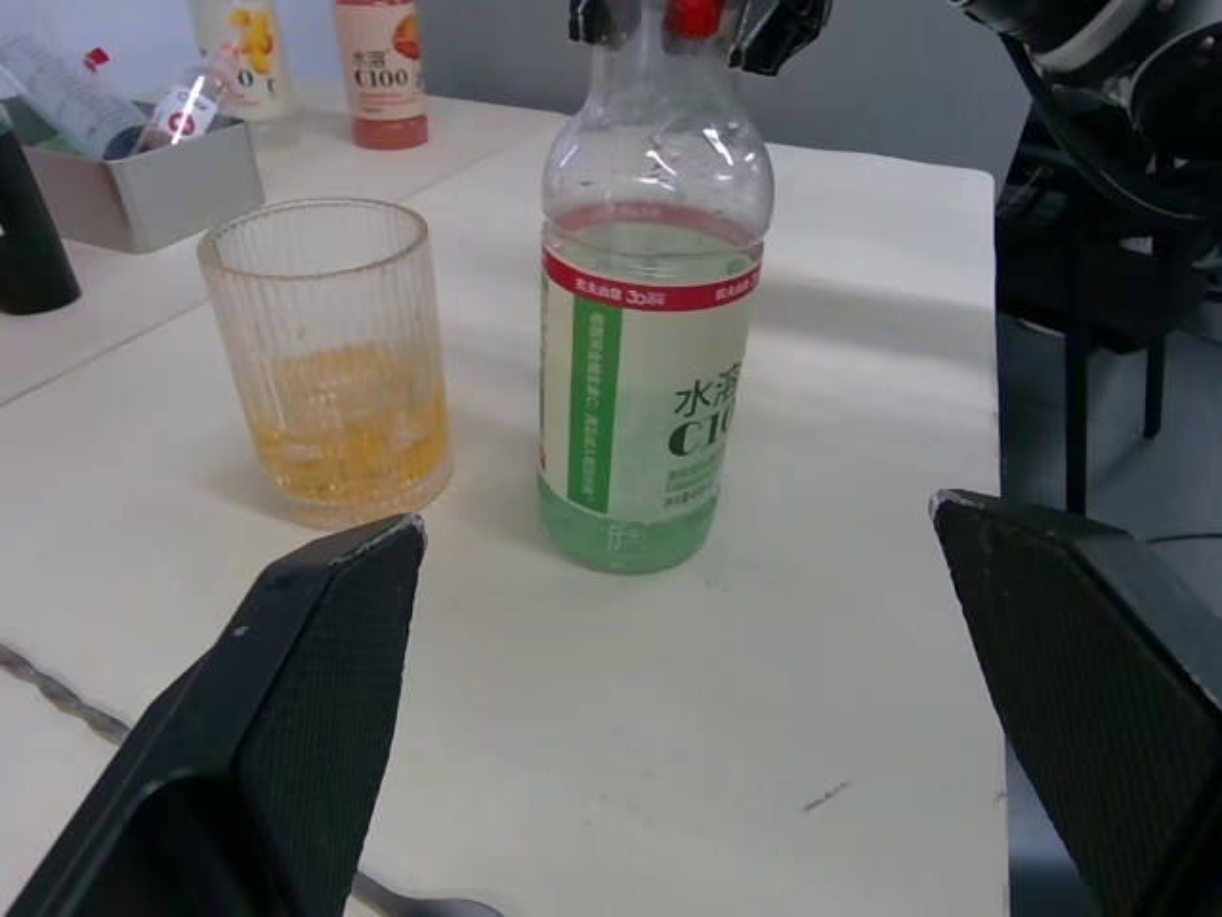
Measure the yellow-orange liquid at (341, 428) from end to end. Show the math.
True size ~ 6.4 cm
Opposite edges: (251, 428), (447, 428)
Size in the image = 447 - 251 = 196 px
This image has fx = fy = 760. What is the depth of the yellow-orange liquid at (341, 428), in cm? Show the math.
Depth = focal length * true size / size in the image = 760 * 6.4 / 196 = 24.8 cm
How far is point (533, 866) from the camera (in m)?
0.173
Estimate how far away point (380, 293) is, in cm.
21.9
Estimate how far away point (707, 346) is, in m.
0.204
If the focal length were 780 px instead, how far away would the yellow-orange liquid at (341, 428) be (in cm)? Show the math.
Depth = focal length * true size / size in the image = 780 * 6.4 / 196 = 25.5 cm
